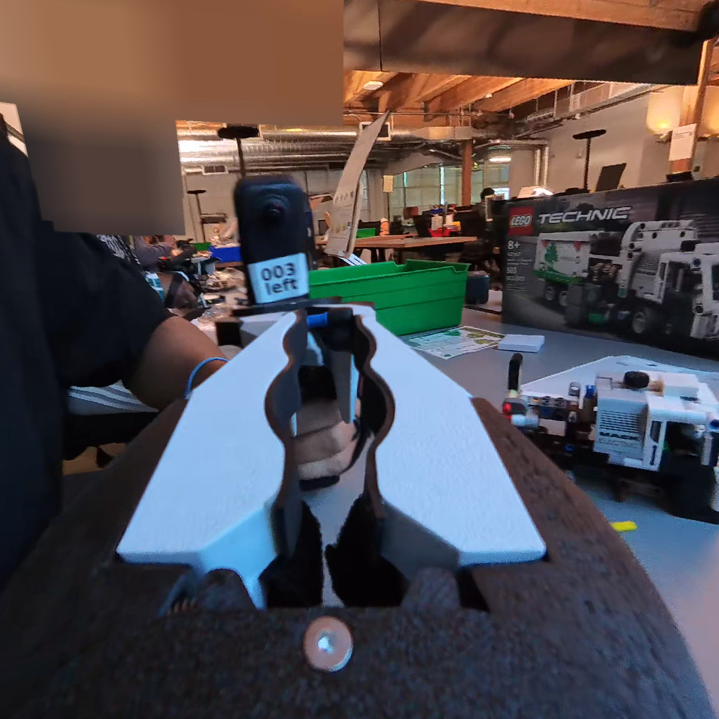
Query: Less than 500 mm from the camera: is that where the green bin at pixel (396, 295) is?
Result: No.
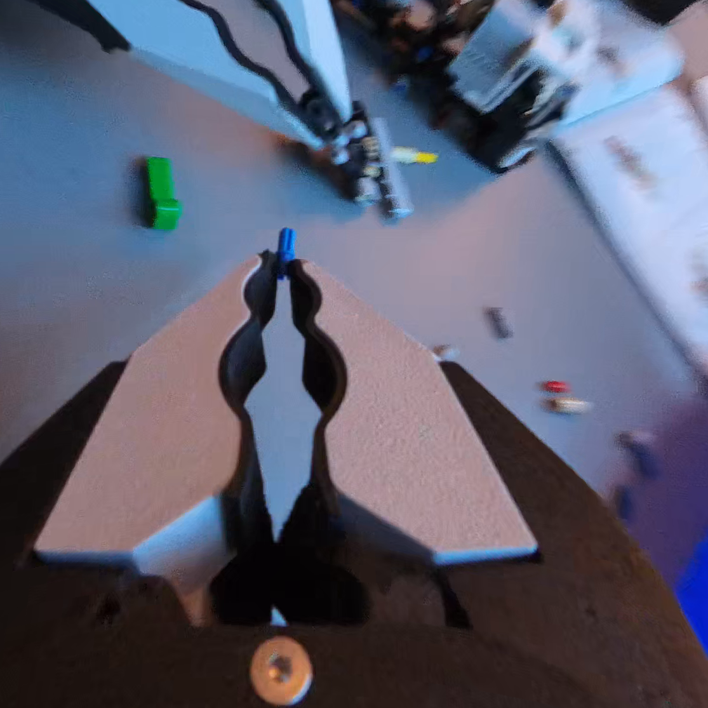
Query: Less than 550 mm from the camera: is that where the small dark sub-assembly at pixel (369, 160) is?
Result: Yes.
